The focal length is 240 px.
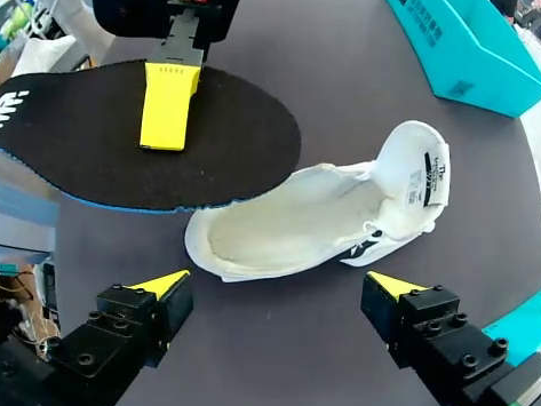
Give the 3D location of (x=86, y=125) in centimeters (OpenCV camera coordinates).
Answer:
(-8.9, -3.5, 8.6)

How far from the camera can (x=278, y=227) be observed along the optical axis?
0.652ft

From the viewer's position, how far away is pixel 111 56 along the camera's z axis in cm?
34.6

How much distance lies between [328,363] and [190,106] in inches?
11.81

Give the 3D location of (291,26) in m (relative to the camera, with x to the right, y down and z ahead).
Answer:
(0.035, -0.317, 0.350)

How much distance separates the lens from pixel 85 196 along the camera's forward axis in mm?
80

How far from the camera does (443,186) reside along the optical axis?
109 mm

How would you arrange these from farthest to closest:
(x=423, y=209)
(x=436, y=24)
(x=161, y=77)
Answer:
(x=436, y=24) → (x=423, y=209) → (x=161, y=77)

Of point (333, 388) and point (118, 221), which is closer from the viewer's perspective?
point (333, 388)

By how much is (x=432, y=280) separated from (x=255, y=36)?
47.4 cm

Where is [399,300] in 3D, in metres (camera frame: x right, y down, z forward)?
(0.047, 0.037, 0.075)

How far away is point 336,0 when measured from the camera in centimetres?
37.5

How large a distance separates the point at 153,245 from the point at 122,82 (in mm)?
222

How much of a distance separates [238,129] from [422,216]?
4.57 inches

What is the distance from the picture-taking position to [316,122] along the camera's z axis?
0.306m

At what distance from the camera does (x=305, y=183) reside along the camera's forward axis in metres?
0.184

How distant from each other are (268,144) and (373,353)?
28.6 cm

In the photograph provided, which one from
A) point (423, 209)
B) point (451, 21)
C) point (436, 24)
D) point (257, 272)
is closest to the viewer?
point (423, 209)

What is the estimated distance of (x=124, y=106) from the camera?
0.313ft

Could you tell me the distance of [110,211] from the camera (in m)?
0.282

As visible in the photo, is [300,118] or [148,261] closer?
[148,261]

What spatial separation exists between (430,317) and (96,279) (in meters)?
0.366
